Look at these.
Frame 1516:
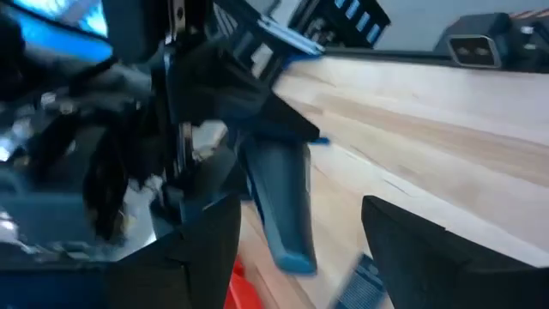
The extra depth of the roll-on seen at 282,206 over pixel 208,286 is 63 millimetres.
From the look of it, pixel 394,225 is 82 millimetres from the camera.
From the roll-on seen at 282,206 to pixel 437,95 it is 279 millimetres.
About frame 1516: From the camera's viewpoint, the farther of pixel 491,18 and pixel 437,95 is pixel 437,95.
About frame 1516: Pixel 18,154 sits 103 millimetres from the camera.
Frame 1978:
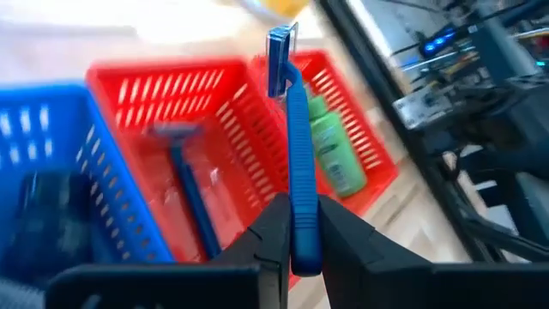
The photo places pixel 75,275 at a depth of 35 millimetres.
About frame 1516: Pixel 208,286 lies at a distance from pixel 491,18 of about 320 millimetres.
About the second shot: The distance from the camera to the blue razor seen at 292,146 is 111 millimetres.
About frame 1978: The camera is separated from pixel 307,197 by 96 millimetres.
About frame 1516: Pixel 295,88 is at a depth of 569 millimetres.
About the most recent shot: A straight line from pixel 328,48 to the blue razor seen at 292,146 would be 379 millimetres long.
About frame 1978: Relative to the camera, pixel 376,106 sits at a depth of 454 millimetres.
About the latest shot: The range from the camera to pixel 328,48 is 441 millimetres.
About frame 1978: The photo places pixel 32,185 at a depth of 139 millimetres.
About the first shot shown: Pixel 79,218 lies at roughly 117 millimetres from the camera.
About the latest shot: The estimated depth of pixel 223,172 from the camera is 228 millimetres.
